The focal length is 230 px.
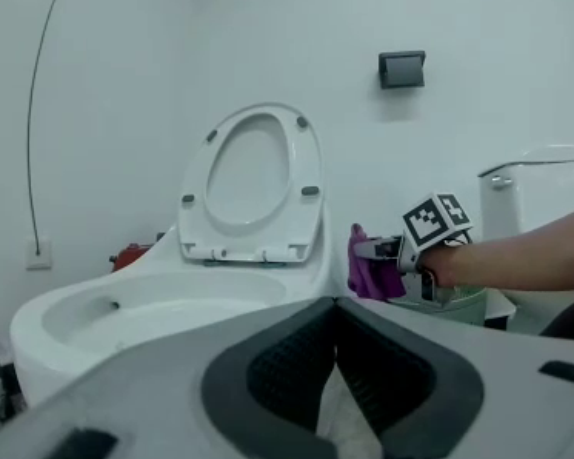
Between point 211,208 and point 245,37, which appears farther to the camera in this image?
point 245,37

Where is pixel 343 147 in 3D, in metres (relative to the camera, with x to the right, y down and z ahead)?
(0.210, -0.309, 0.813)

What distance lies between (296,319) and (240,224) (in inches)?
17.20

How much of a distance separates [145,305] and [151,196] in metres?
0.708

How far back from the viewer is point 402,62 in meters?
0.620

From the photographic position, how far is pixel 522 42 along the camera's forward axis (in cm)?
48.4

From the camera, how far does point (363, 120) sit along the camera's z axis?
779 millimetres

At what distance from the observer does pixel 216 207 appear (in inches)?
22.14

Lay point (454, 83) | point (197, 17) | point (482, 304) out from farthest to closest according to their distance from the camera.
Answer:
1. point (197, 17)
2. point (454, 83)
3. point (482, 304)

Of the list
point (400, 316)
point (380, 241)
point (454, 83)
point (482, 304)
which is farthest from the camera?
point (454, 83)

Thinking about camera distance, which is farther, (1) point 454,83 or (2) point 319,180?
(1) point 454,83

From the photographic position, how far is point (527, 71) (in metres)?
0.506

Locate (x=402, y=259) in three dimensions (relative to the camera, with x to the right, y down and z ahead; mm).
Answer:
(163, 48, 310)

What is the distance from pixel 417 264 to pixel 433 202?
0.299 ft

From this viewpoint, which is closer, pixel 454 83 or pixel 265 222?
pixel 265 222

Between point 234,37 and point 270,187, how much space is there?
100.3 centimetres

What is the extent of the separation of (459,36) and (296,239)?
3.605ft

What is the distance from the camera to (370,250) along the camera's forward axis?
38.1 centimetres

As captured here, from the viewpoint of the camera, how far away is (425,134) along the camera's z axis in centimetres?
70.5

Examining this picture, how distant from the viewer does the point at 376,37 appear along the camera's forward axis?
2.384ft

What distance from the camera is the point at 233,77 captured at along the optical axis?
96.4cm

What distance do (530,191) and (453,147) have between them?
0.407 meters

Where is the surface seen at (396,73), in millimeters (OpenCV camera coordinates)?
(376, -552, 640)
